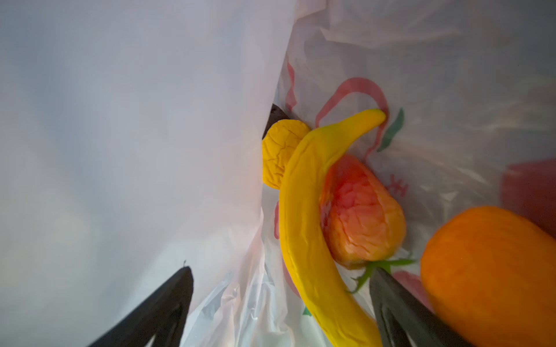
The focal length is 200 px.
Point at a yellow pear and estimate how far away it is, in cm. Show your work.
Pixel: (279, 150)
Endpoints: (263, 180), (294, 119)
Size in pixels = sqrt((294 - 263)^2 + (180 - 119)^2) = 68 px
True size ≈ 6.1 cm
Distance from the camera = focal length * true size / size in pixels = 200 * 6.1 / 68 = 17.9 cm
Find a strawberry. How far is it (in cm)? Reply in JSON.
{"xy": [364, 210], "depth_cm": 11.0}
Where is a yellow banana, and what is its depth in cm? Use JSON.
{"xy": [307, 210], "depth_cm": 11.2}
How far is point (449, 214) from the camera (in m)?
0.102
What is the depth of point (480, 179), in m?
0.089
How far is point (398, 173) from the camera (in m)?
0.123
